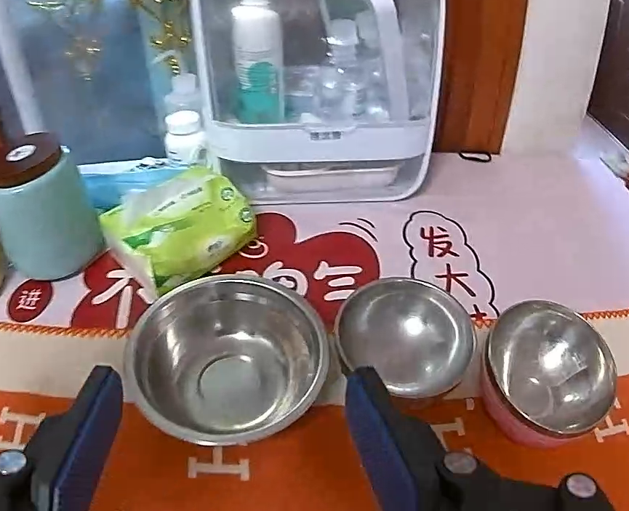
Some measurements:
Prompt: How far are pixel column 442, row 98 and pixel column 15, row 157 from each other, in m?
Response: 0.548

Prompt: what depth is pixel column 15, row 157 at
Give it in m.
Response: 0.357

Prompt: depth from camera for pixel column 468, row 290
Give it in m.
Response: 0.436

Prompt: At what distance from the camera does pixel column 539, row 121 appear, in m?
Response: 0.616

Prompt: Which is nearest the camera out of pixel column 442, row 98 and pixel column 241, row 37?
Response: pixel column 241, row 37

